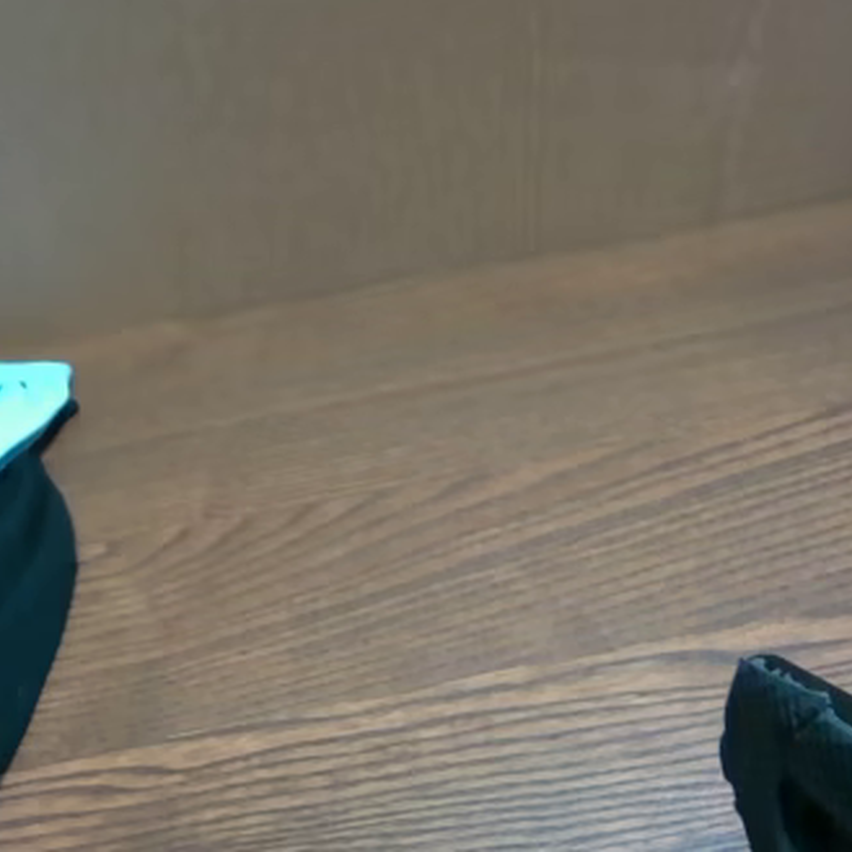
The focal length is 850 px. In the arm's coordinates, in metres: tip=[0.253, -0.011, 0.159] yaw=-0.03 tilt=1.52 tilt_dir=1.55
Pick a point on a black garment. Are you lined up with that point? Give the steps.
Black garment: pixel (6, 604)
Going straight down, the gripper lands: below the picture
Offset right in the picture ≈ -0.164 m
Offset up in the picture ≈ 0.202 m
Picture right, in the arm's axes = (cos(yaw), sin(yaw)) = (cos(-0.03), sin(-0.03)) = (1.000, -0.030)
Picture up, in the arm's axes = (-sin(yaw), cos(yaw)) = (0.030, 1.000)
Move = offset right · picture right + offset up · picture up = -0.164 · (1.000, -0.030) + 0.202 · (0.030, 1.000) = (-0.158, 0.207) m
Target = tip + move = (0.253, -0.011) + (-0.158, 0.207) = (0.095, 0.196) m
Length of the move = √((-0.158)² + 0.207²) = 0.260 m
Lined up (within 0.02 m)? 0.260 ≥ 0.02, so no
